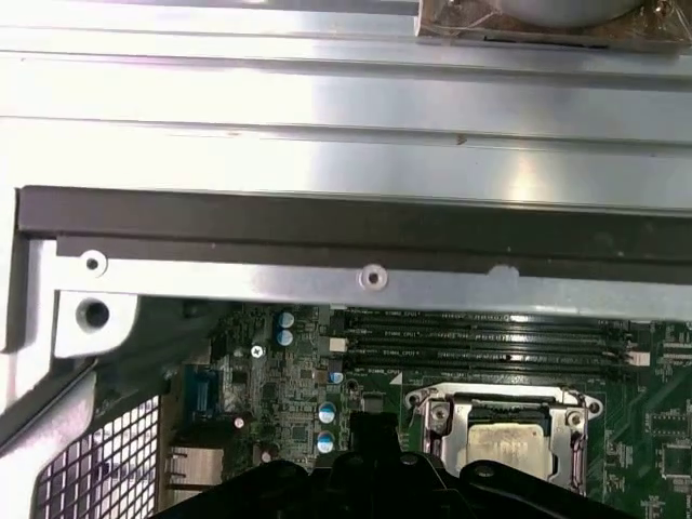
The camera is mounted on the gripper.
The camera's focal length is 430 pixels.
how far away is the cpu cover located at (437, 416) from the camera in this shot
Approximately 8.5 inches
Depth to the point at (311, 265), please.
Approximately 3.0 inches
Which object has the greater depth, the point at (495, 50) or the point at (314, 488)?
The point at (495, 50)
